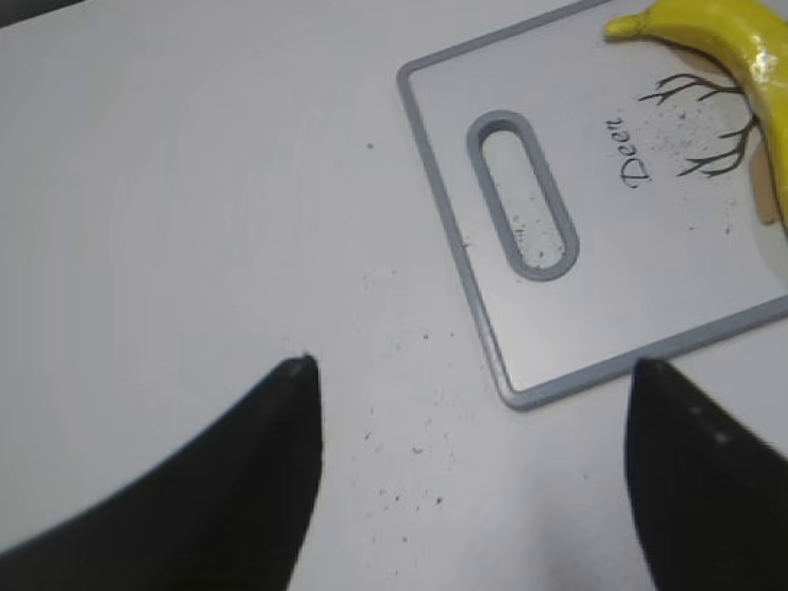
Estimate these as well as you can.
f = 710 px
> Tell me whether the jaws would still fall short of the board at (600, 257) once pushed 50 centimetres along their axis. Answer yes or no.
No
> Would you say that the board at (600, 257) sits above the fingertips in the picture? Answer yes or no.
Yes
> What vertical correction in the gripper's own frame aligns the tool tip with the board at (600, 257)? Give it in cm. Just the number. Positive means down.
7.7
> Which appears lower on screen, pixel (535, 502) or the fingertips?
Pixel (535, 502)
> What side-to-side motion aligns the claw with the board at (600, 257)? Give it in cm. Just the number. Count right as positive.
7.1
